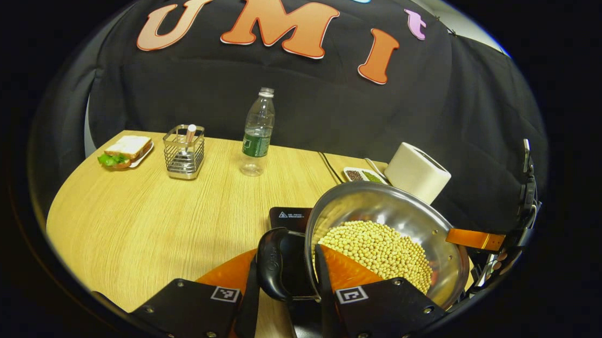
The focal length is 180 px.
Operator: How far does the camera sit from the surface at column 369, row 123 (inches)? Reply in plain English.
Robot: Approximately 27.8 inches.
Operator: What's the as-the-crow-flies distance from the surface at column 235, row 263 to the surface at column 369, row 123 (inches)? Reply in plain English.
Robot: Around 30.1 inches.
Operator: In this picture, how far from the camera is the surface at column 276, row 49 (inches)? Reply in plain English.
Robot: The depth is 17.8 inches.
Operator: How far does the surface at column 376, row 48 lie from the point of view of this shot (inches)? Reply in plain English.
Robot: Approximately 18.9 inches.
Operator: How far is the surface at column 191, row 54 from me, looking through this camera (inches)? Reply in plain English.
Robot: The surface at column 191, row 54 sits about 14.9 inches away.
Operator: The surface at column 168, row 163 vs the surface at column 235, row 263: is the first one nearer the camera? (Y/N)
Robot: N
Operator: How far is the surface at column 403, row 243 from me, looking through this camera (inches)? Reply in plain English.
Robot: Maybe 9.4 inches.
